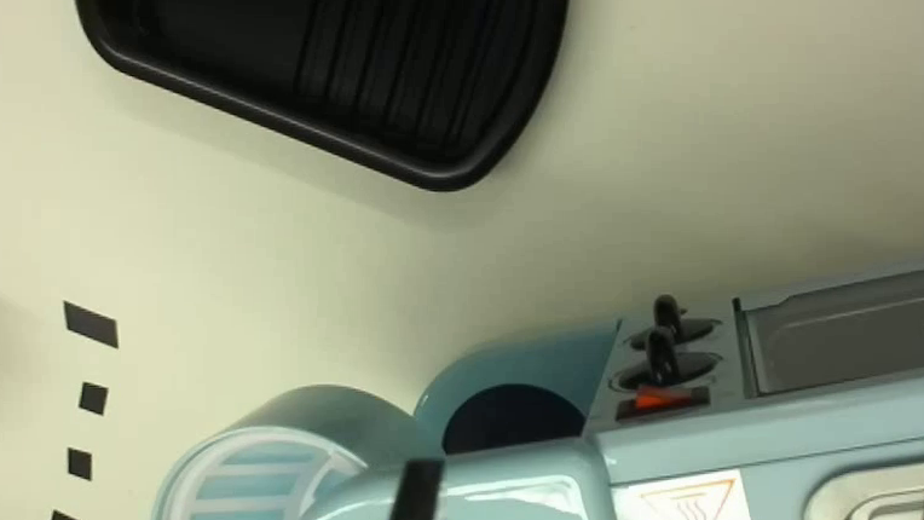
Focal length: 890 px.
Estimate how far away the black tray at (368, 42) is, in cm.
47.2
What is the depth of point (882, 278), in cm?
39.4
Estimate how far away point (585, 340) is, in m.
0.48
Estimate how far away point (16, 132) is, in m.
0.52
